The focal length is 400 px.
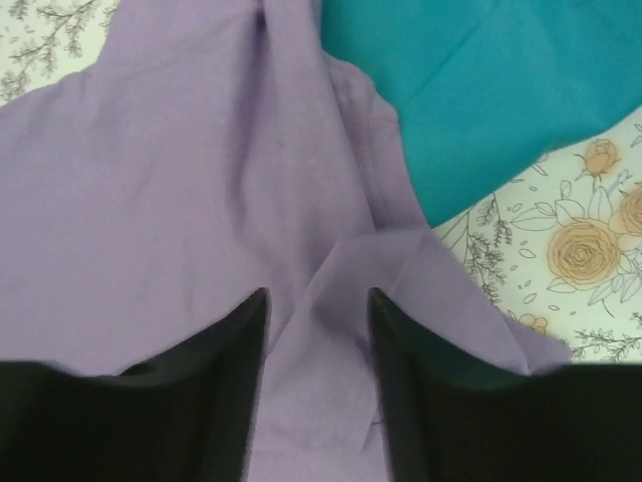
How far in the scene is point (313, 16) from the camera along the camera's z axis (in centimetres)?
21.2

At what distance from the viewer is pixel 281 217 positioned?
0.26m

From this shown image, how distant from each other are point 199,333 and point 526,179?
0.670 feet

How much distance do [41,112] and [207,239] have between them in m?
0.16

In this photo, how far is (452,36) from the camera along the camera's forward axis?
0.685 ft

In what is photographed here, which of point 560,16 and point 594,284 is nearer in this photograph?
point 560,16

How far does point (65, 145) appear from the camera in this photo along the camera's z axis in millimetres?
289

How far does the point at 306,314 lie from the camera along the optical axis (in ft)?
0.85

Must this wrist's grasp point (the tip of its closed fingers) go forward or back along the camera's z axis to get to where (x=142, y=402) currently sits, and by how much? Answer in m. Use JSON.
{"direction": "back", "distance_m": 0.061}

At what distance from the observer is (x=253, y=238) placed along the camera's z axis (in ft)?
0.88

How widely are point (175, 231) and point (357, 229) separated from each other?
0.13m

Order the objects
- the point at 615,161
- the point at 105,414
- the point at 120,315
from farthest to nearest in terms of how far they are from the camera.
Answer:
the point at 120,315
the point at 615,161
the point at 105,414

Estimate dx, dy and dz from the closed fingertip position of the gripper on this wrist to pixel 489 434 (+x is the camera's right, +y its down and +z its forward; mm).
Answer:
(39, 24, -60)

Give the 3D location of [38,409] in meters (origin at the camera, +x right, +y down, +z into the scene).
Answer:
(-0.041, 0.024, 0.057)

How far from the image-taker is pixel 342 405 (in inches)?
10.63

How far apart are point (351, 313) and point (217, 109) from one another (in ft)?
0.53

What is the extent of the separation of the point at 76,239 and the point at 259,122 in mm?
168

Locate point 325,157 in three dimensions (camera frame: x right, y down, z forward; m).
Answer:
(0.002, -0.051, 0.228)

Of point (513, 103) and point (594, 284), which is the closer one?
point (513, 103)

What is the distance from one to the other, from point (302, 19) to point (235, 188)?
11.2 cm

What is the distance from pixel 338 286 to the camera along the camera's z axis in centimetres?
25.0

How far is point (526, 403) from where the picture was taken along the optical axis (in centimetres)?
7.2

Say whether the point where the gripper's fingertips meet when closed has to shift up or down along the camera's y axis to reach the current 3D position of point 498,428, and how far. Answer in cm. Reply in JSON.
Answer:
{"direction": "down", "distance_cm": 2.0}

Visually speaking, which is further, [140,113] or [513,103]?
[140,113]

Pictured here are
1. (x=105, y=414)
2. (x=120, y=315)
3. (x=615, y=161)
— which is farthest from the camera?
(x=120, y=315)

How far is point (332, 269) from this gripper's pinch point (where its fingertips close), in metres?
0.10

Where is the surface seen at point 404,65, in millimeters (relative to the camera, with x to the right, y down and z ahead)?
(45, -98, 213)
